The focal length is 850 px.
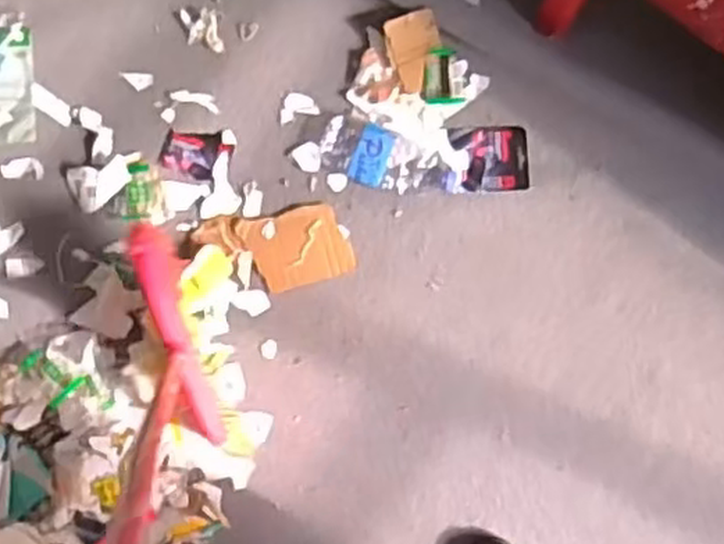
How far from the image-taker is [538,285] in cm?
124.7

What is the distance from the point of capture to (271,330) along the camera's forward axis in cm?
123.2

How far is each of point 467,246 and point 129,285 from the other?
1.603 ft

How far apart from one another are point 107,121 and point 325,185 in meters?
0.332

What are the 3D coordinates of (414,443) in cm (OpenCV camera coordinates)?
(7.7, 24.8, 121.6)

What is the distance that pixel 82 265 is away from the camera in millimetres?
1217

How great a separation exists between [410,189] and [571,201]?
0.239 m

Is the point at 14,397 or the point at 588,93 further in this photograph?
the point at 588,93

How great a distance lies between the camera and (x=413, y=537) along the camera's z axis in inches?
46.97

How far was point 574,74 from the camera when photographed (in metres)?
1.310

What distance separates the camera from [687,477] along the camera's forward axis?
121.0cm

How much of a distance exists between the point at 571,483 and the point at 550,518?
2.31 inches

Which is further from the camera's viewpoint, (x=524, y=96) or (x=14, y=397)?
(x=524, y=96)

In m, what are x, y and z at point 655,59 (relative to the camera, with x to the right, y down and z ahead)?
(0.442, -0.317, 1.288)

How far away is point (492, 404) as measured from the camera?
48.52 inches

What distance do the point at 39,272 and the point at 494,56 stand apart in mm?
741

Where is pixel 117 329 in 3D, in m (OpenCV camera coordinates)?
(-0.344, 0.082, 1.202)

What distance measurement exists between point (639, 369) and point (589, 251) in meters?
0.188

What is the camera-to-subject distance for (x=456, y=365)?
123.8 cm

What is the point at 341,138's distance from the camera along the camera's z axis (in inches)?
49.69
